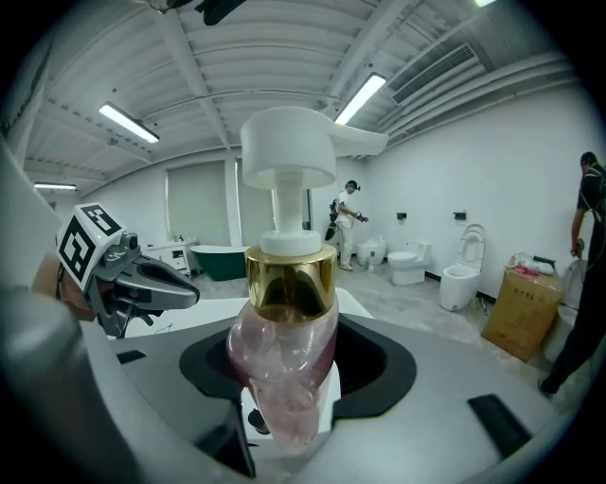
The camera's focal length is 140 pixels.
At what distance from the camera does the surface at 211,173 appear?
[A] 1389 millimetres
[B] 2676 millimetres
[B]
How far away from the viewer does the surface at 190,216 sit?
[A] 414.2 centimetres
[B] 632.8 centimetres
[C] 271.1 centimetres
[C]
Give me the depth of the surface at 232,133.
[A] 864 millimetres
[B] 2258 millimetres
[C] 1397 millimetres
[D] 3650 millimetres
[B]
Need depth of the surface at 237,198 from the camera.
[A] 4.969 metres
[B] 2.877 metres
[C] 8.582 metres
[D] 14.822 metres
[B]
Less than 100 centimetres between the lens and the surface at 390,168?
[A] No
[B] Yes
[A]
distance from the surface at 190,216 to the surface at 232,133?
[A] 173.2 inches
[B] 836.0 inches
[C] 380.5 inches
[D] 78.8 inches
[D]
